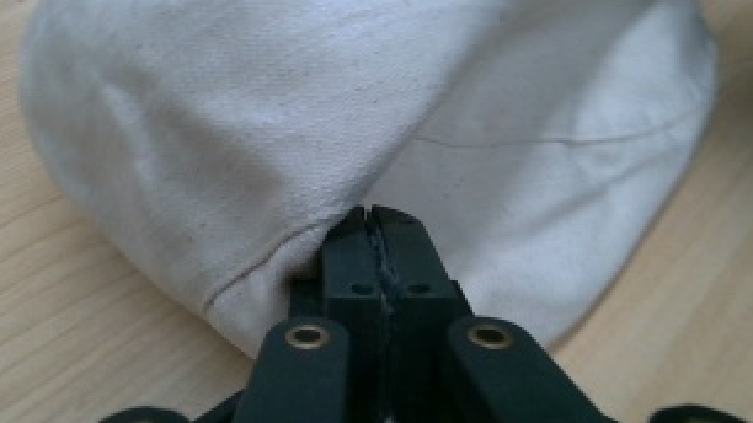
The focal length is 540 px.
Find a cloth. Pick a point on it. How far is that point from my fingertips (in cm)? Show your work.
Where the fingertips would meet: pixel (358, 257), depth ≈ 11.4 cm
Cloth: pixel (449, 72), depth ≈ 10.5 cm
Ahead = object depth - fingertip depth = 10.5 - 11.4 = -0.9 cm
Right of the fingertips ≈ 1.7 cm
Down from the fingertips ≈ -3.7 cm
Straight-line distance = sqrt(ahead^2 + right^2 + down^2) = sqrt((-0.9)^2 + 1.7^2 + (-3.7)^2) = 4.2 cm
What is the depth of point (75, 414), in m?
0.144
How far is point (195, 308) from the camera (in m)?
0.115
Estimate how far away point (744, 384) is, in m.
0.149
